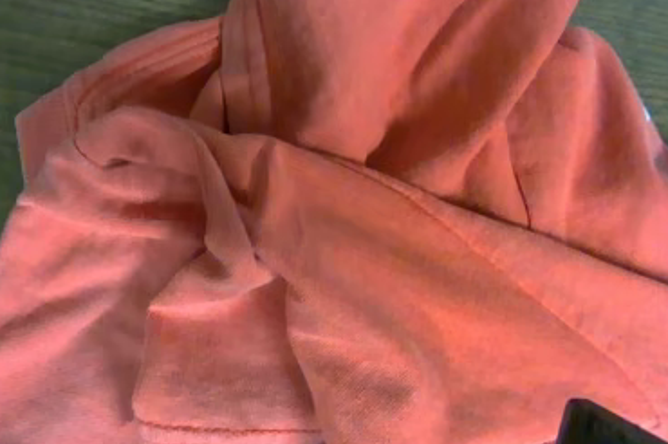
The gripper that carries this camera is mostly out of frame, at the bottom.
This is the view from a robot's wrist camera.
Say whether the arm needs to shift left or right to align with the fabric @ x=367, y=240.
Answer: right
what depth is the fabric @ x=367, y=240 at
In centimeters, please. Round it.
Answer: 16 centimeters
